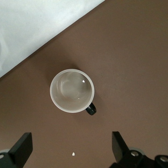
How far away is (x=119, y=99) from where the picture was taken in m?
0.37

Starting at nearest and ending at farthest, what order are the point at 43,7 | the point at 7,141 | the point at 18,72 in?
the point at 43,7
the point at 18,72
the point at 7,141

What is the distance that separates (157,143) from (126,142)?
0.09m

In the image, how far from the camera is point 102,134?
1.269ft

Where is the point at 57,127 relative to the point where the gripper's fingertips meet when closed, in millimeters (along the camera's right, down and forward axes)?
(-61, 66, 224)

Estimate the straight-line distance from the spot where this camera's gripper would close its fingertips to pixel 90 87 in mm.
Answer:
214

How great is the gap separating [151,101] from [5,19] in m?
0.45

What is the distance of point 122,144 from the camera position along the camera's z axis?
0.12 meters

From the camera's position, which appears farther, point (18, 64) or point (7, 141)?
point (7, 141)

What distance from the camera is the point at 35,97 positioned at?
377mm

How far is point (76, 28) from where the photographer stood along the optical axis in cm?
35.2

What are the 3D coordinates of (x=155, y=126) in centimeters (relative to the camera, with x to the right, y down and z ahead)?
(20.1, 11.9, 38.2)

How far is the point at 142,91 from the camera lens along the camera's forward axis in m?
0.37

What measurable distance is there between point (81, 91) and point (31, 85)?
14.0cm

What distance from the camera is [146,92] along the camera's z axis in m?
0.37

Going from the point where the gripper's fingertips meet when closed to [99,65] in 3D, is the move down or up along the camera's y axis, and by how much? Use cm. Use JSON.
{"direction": "up", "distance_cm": 11.0}

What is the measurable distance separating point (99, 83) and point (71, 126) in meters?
0.14

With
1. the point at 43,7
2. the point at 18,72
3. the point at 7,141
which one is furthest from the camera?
the point at 7,141

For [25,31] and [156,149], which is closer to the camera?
[25,31]

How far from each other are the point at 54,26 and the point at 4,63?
16.8 centimetres

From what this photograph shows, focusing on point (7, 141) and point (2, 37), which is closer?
point (2, 37)

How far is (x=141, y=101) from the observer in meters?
0.37

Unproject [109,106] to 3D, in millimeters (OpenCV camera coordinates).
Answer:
(69, 62, 377)

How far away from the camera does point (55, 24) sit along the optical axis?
1.148ft

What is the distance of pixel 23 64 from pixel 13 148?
293mm

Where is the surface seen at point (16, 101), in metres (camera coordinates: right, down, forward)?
(-0.193, 0.048, 0.378)

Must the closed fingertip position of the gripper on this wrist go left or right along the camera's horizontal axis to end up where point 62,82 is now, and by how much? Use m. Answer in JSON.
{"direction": "left", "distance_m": 0.045}
